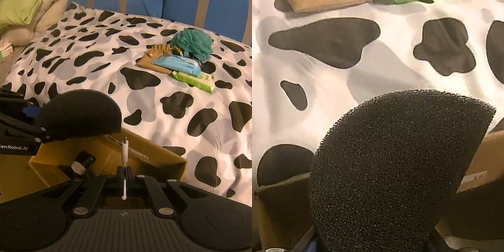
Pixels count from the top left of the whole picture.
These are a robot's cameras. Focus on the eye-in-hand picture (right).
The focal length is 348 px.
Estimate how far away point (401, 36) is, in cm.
33.1
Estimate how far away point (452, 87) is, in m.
0.315
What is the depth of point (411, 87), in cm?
30.7
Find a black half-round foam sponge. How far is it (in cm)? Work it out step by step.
Pixel: (389, 184)
Edge pixels: (316, 151), (440, 218)
Size in the image = sqrt((440 - 316)**2 + (218 - 151)**2) = 141 px
Actual size ~ 5.7 cm
Distance from the camera = focal length * actual size / size in the image = 348 * 5.7 / 141 = 14.1 cm
